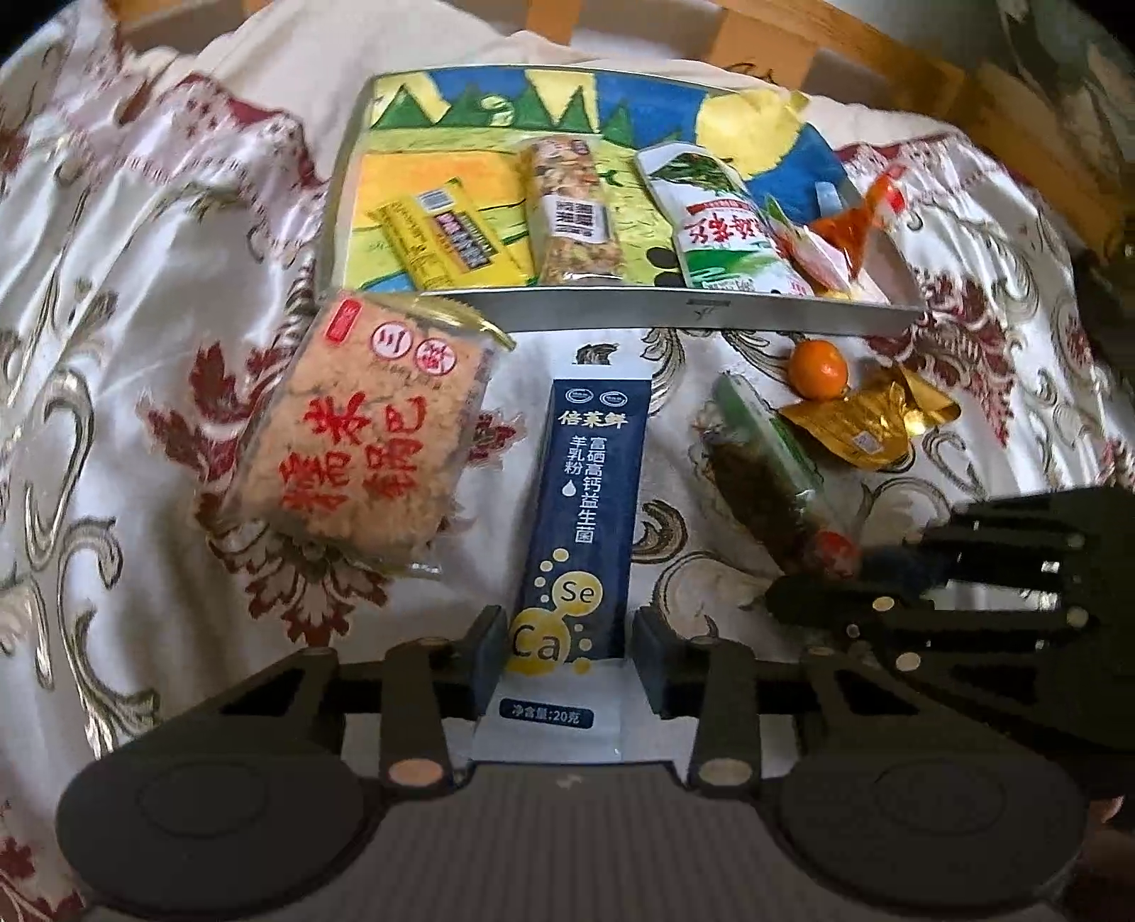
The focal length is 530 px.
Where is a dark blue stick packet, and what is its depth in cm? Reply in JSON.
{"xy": [577, 571], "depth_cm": 16.5}
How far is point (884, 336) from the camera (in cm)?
29.3
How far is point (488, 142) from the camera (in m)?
0.303
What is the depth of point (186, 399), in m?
0.171
